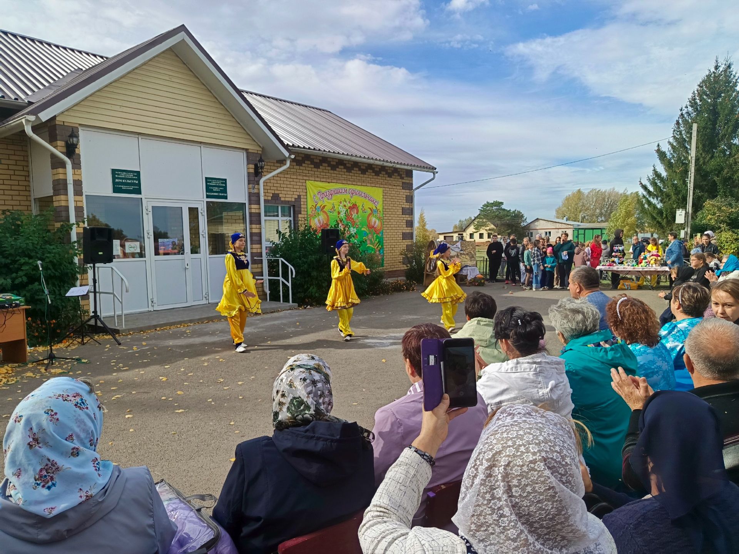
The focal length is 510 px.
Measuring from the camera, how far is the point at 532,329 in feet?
9.16

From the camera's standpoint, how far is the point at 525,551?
3.96 ft

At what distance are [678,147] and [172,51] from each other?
113 feet

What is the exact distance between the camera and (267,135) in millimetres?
12703

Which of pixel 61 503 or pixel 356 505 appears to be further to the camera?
pixel 356 505

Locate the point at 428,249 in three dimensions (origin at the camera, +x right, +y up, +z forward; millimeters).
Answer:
(2099, 991, 17969)

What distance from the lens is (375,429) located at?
2338 millimetres

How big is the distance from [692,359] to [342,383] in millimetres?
4539

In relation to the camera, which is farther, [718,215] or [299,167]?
[718,215]

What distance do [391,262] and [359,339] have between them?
9157mm

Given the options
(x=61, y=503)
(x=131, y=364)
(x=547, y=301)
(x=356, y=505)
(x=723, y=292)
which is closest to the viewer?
(x=61, y=503)

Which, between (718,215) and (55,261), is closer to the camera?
(55,261)

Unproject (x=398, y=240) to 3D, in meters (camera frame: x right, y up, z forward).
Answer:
(1.08, 1.34, 18.50)

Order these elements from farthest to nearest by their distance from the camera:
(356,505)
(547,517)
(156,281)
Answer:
(156,281), (356,505), (547,517)

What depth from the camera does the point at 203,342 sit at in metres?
8.84

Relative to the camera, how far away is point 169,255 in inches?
447

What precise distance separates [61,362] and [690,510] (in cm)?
810

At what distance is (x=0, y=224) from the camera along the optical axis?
8500 millimetres

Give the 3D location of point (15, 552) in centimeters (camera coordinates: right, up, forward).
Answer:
(-115, -89, 164)

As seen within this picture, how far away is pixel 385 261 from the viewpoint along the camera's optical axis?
1788cm

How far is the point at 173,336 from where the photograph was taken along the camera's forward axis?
9320 mm

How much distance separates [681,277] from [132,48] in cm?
1147

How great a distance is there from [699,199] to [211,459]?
36302 millimetres
